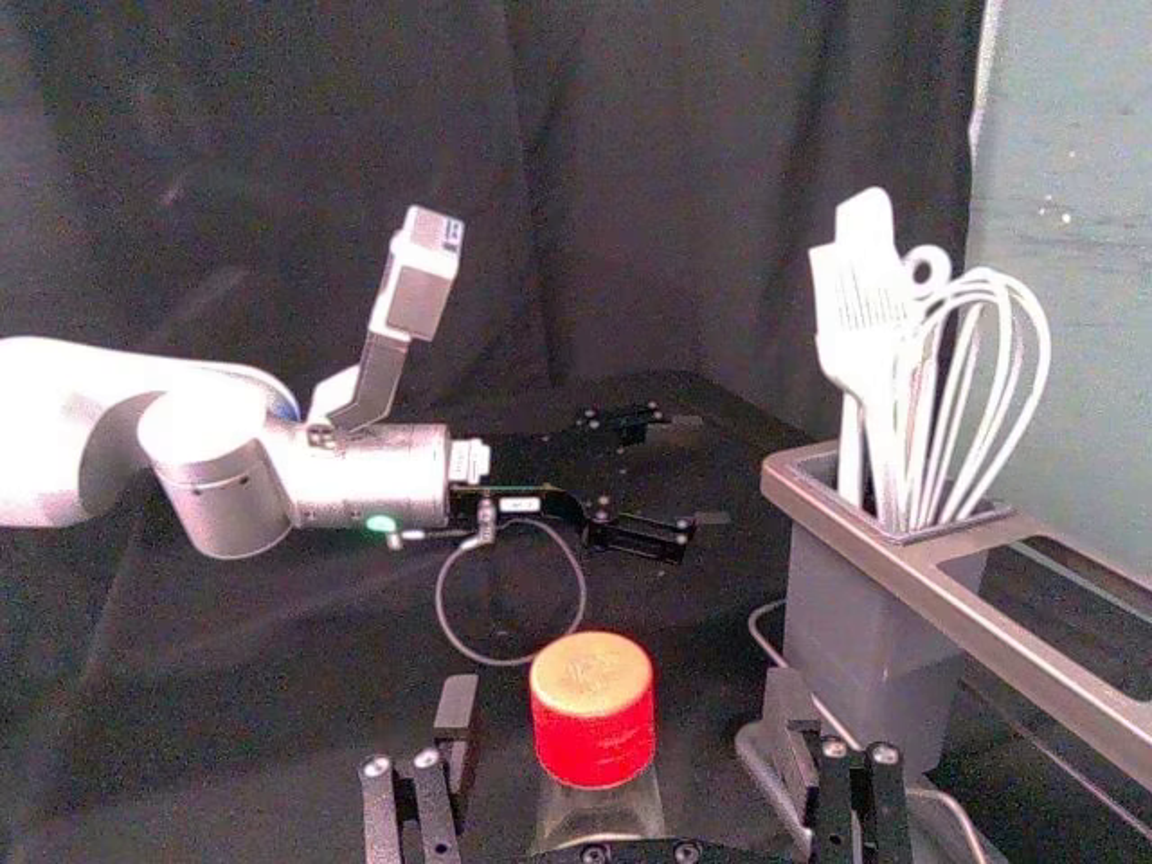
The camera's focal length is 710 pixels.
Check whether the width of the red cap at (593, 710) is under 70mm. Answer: yes
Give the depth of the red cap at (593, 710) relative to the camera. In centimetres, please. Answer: approximately 15.4cm
